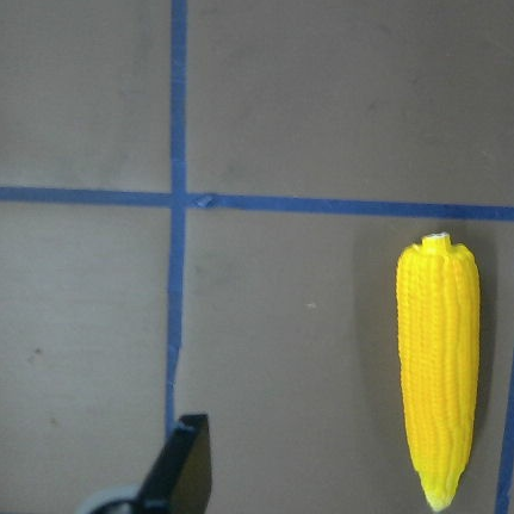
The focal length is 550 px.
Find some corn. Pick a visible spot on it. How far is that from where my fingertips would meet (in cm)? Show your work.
Where the fingertips would meet: at (365, 429), depth ≈ 16.0 cm
Corn: at (437, 272), depth ≈ 32.7 cm
Forward = object depth - fingertip depth = 32.7 - 16.0 = 16.7 cm
Right of the fingertips ≈ 5.5 cm
Down from the fingertips ≈ -3.3 cm
Total distance = sqrt(forward^2 + right^2 + down^2) = sqrt(16.7^2 + 5.5^2 + (-3.3)^2) = 17.9 cm
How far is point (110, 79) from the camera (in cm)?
34.8
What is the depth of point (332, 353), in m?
0.377
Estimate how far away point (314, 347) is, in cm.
37.6
